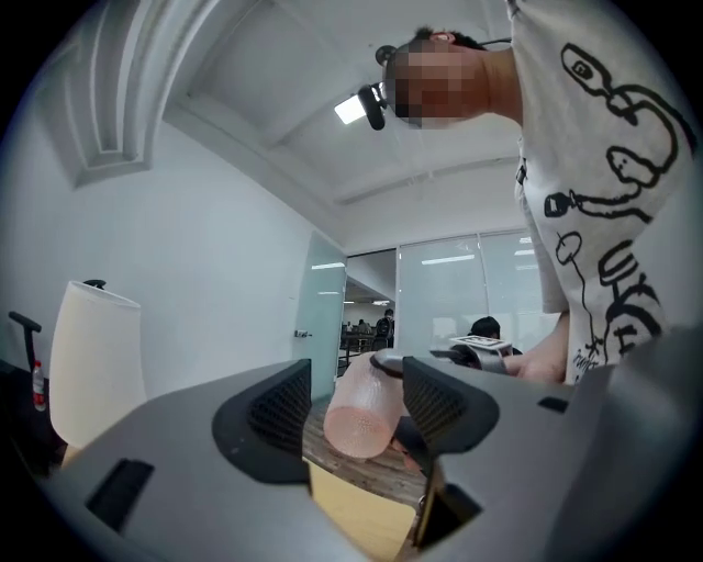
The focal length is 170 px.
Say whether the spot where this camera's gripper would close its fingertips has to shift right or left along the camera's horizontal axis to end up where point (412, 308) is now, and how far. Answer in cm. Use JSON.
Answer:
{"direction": "right", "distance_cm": 71.6}

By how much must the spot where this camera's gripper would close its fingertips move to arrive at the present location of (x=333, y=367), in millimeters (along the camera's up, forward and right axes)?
(-1193, 2106, -300)

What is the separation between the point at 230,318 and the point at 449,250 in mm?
2481

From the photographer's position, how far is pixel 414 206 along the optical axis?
230.6 cm

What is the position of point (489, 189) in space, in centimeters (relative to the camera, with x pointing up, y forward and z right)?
(128.9, 176.1, 190.2)

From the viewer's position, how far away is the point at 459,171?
2.00 metres

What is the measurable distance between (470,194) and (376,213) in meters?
1.47

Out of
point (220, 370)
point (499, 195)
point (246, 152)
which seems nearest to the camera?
point (220, 370)

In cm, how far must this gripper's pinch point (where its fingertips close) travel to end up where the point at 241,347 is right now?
162.4

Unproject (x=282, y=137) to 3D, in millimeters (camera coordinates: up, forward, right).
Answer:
(1821, 1616, -898)

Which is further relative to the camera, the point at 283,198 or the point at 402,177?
the point at 402,177

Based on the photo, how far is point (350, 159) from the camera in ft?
6.98

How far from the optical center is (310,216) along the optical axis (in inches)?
88.41

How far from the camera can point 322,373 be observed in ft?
6.64

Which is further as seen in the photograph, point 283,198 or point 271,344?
point 283,198

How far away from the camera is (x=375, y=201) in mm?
2693

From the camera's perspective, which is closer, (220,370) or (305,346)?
(220,370)

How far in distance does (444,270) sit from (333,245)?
5.221 ft

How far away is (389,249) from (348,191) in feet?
4.01

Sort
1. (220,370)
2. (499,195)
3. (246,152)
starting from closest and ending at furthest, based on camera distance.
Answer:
(220,370)
(246,152)
(499,195)

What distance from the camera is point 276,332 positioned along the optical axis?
5.184ft

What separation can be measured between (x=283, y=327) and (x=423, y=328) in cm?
158.3

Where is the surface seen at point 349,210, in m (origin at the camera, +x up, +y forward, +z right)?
(1.312, 2.924, -0.071)

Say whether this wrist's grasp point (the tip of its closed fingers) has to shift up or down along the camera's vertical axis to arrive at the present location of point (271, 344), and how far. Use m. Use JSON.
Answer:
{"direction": "down", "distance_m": 0.588}

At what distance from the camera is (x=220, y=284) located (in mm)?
1174

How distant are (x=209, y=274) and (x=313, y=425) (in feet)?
5.80

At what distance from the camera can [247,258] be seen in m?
1.40
